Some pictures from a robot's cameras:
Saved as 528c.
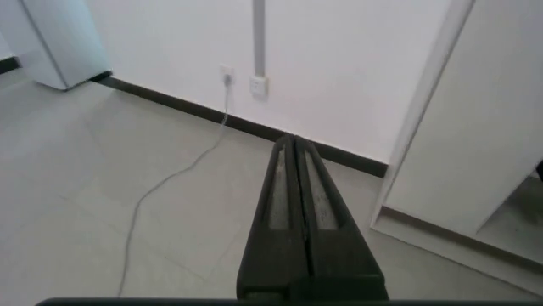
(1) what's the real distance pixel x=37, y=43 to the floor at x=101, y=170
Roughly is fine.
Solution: 872 millimetres.
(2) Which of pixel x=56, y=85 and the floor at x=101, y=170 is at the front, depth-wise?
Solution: The floor at x=101, y=170.
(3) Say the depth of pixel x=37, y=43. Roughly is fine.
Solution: 1465 millimetres.
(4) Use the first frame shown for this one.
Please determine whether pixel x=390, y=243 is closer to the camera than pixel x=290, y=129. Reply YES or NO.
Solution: YES.
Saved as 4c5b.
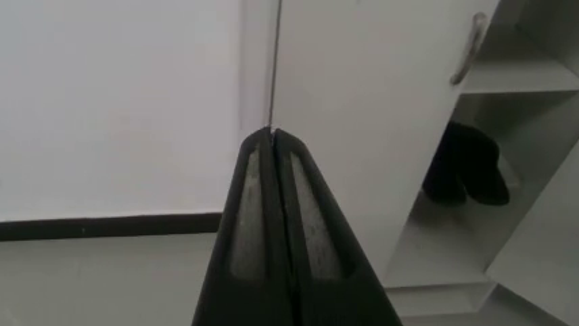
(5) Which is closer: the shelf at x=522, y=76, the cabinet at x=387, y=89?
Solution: The cabinet.
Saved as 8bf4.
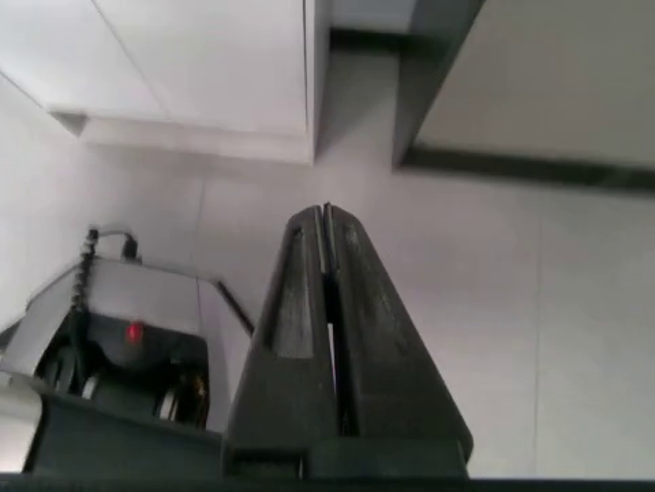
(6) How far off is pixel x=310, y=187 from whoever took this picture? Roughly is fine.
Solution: 906 millimetres.
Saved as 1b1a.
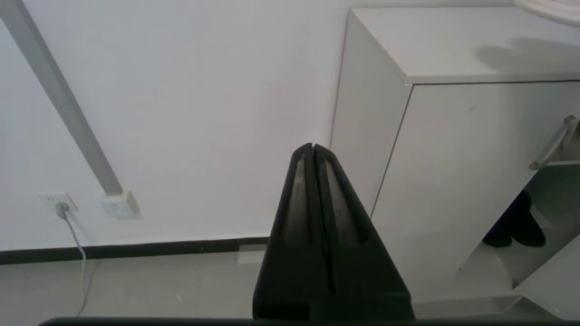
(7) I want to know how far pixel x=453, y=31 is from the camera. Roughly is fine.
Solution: 419 millimetres.
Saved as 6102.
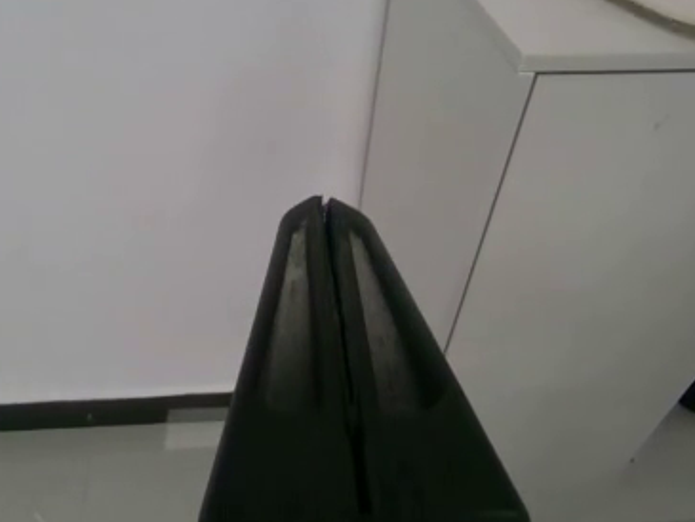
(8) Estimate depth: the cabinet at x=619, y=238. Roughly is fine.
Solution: 435 millimetres.
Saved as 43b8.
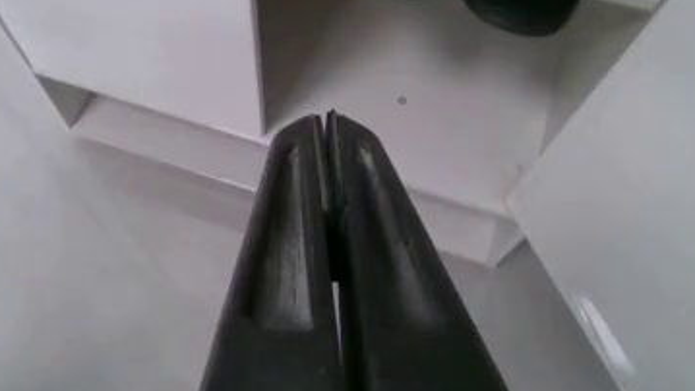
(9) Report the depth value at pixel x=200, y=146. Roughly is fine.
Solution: 762 millimetres.
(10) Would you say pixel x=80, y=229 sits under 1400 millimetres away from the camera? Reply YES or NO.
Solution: YES.
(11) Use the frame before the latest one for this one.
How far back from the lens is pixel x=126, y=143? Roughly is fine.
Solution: 647 millimetres.
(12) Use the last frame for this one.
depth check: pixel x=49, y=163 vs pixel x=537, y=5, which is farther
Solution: Pixel x=49, y=163.
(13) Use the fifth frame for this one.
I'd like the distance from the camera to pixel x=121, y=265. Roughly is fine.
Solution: 761 millimetres.
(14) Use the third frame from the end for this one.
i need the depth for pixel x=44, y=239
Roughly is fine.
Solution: 925 millimetres.
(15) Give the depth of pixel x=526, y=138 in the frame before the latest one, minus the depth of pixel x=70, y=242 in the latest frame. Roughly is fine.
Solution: -375 millimetres.
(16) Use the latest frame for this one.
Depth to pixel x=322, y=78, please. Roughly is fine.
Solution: 694 millimetres.
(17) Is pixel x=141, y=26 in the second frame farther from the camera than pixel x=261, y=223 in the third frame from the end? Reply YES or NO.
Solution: NO.
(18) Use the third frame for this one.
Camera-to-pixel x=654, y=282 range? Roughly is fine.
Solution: 949 millimetres.
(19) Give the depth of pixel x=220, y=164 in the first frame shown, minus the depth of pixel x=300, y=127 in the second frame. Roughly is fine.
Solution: 614 millimetres.
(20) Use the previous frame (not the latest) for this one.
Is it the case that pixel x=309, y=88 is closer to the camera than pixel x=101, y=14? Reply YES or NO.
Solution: NO.
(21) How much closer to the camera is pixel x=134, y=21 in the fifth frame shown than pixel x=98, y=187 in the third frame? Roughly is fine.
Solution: 330 millimetres.
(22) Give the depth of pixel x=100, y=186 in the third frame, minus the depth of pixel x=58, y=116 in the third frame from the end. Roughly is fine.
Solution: 249 millimetres.
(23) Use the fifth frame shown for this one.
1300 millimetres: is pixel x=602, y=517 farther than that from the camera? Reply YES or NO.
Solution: NO.
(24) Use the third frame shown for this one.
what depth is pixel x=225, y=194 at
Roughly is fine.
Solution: 897 millimetres.
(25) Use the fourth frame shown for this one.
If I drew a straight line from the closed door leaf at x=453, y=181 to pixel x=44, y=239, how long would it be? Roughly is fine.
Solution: 1140 millimetres.
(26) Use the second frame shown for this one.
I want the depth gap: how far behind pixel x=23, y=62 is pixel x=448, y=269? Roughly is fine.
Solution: 215 millimetres.
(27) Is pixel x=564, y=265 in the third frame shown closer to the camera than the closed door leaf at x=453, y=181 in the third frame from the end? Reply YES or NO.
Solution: NO.
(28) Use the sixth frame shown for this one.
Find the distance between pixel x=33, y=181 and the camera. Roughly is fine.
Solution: 749 millimetres.
